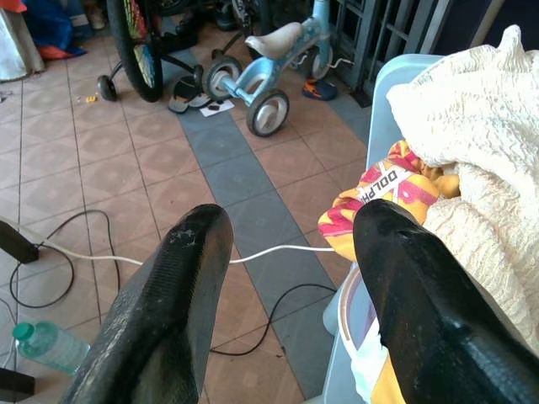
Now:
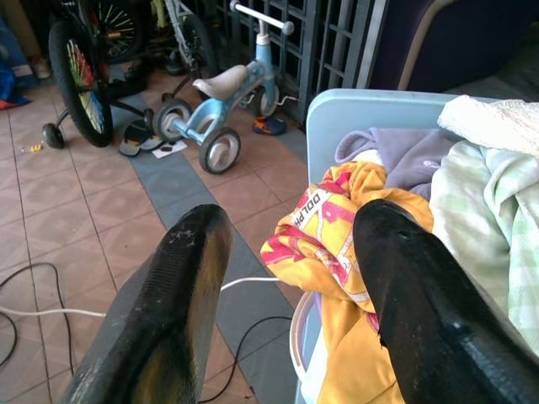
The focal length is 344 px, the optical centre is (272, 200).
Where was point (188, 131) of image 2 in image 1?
[236, 91]
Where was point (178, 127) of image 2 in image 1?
[226, 86]
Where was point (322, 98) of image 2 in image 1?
[395, 63]
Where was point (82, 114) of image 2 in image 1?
[135, 68]
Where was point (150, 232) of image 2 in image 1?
[194, 190]
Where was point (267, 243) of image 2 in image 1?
[326, 214]
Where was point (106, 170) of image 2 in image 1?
[155, 125]
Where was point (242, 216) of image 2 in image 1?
[285, 182]
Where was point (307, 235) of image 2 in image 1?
hidden
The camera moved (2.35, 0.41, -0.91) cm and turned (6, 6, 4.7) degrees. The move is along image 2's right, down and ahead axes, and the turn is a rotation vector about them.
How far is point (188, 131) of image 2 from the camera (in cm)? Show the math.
In image 1: (236, 91)
Lens distortion: small
Corrected for the turn = (236, 91) rotated by (-6, -6, -4.7) degrees = (193, 133)
Parallax in x = 193 - 188 = 5 px, too small to triangulate
Estimated depth ≈ 126.2 cm
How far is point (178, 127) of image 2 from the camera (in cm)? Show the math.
In image 1: (226, 86)
Lens distortion: small
Corrected for the turn = (226, 86) rotated by (-6, -6, -4.7) degrees = (183, 128)
Parallax in x = 183 - 178 = 5 px, too small to triangulate
Estimated depth ≈ 127.9 cm
